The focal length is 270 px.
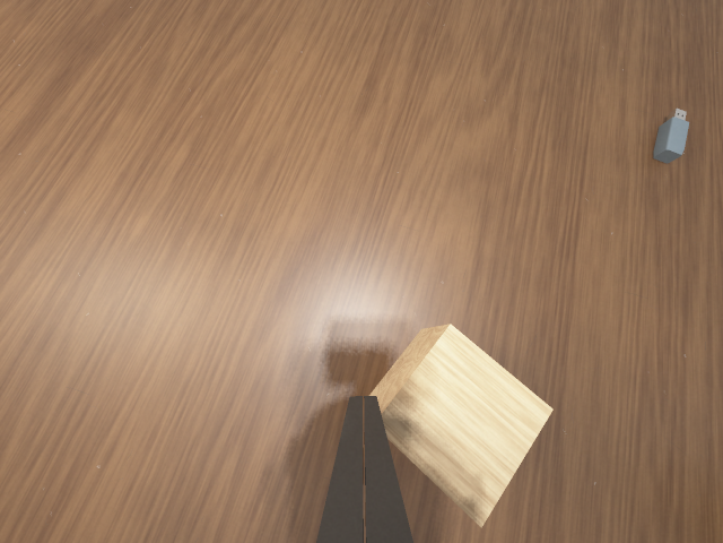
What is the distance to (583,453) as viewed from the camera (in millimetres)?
155

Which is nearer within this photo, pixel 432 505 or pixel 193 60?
pixel 432 505

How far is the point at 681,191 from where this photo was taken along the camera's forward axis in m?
0.20

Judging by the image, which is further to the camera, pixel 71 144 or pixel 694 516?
pixel 71 144

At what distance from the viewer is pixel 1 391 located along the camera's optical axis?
15.6 centimetres

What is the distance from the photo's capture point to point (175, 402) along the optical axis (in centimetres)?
15.7

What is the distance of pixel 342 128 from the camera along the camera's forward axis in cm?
20.9

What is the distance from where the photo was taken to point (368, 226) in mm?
188

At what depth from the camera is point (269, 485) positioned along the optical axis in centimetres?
14.8

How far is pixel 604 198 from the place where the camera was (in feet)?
0.65

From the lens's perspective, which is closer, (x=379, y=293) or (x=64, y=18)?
(x=379, y=293)

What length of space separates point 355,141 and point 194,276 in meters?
0.15

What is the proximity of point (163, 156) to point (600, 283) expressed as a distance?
0.33 metres

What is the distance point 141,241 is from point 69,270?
4.7 cm

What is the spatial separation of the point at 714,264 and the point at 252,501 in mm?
338

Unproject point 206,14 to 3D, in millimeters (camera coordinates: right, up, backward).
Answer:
(-138, 229, -236)

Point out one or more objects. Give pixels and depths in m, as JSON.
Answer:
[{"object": "plug", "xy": [671, 137], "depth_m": 0.201}, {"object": "cube", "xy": [459, 417], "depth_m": 0.110}]

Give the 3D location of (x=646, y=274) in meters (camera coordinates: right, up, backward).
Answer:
(0.198, -0.002, -0.184)
